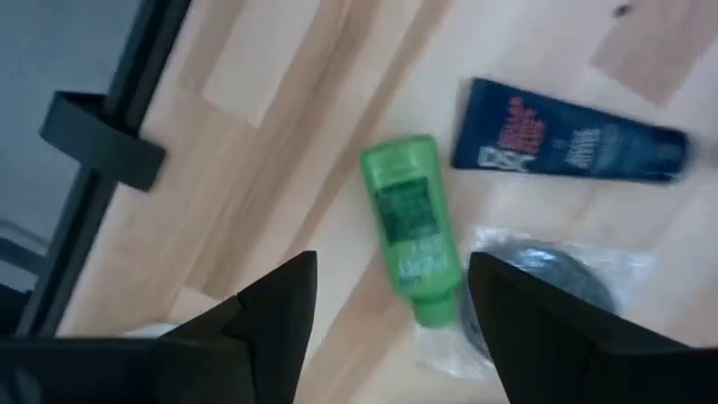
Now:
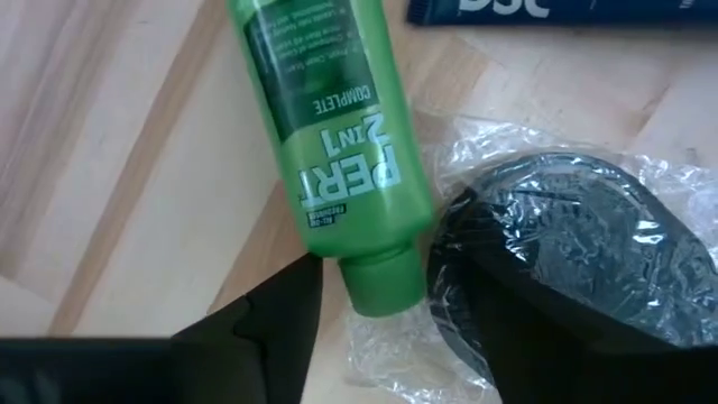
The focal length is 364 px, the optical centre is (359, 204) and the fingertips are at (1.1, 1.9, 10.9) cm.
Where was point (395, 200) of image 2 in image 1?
[443, 274]
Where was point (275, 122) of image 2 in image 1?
[387, 236]
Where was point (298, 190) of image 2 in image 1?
[396, 268]
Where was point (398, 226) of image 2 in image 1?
[444, 286]
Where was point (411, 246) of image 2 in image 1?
[449, 296]
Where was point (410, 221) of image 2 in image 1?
[449, 283]
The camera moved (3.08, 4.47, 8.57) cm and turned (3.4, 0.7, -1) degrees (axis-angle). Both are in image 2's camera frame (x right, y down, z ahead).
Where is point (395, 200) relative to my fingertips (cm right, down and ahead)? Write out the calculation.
Match in image 1: (443, 274)
Lens distortion: small
With the camera's turn undone = (443, 274) rotated by (-3.4, -0.7, 1) degrees = (438, 298)
Disparity in y = 298 - 200 = 98 px
Pixels from centre = 298 - 204 = 94 px
Depth = (focal length * move down - pixels from centre * move ahead) / disparity = (364 * 4.47 - 94 * 8.57) / 98 = (1627.08 - 805.58) / 98 = 821.5 / 98 = 8.4 cm
Right of the camera = (x - centre x) * depth / focal length = (395 - 359) * 8.4 / 364 = 0.8 cm
Down from the camera = (y - centre y) * depth / focal length = (200 - 204) * 8.4 / 364 = -0.1 cm
Offset = (right, down, depth) - fingertips = (0.8, -0.1, 8.4) - (1.1, 1.9, 10.9) = (-0.3, -2.0, -2.5) cm
Between the fingers? no
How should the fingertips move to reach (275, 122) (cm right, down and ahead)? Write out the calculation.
Match in image 1: (387, 236)
Lens distortion: small
With the camera's turn undone = (387, 236) rotated by (-3.4, -0.7, 1) degrees = (382, 258)
Disparity in y = 258 - 122 = 136 px
Pixels from centre = 258 - 204 = 54 px
Depth = (focal length * move down - pixels from centre * move ahead) / disparity = (364 * 4.47 - 54 * 8.57) / 136 = (1627.08 - 462.78) / 136 = 1164.3 / 136 = 8.6 cm
Right of the camera = (x - centre x) * depth / focal length = (275 - 359) * 8.6 / 364 = -2.0 cm
Down from the camera = (y - centre y) * depth / focal length = (122 - 204) * 8.6 / 364 = -1.9 cm
Offset = (right, down, depth) - fingertips = (-2.0, -1.9, 8.6) - (1.1, 1.9, 10.9) = (-3.1, -3.8, -2.3) cm
Between the fingers? no
